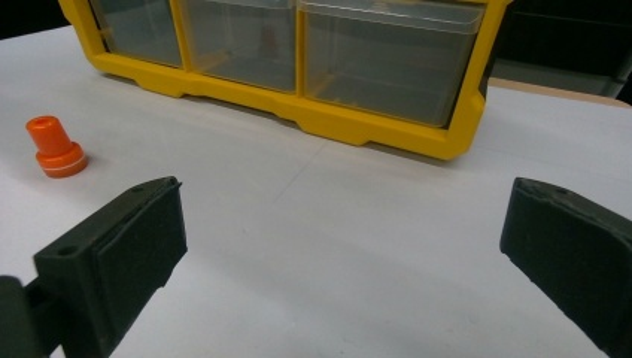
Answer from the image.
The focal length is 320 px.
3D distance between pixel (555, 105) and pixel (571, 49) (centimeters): 121.6
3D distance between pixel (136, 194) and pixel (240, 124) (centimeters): 21.6
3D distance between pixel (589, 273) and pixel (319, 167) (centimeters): 17.8
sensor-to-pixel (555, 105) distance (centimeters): 33.5
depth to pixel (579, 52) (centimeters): 121.7
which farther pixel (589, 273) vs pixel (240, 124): pixel (240, 124)
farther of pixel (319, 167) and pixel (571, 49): pixel (571, 49)
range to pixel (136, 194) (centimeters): 7.4
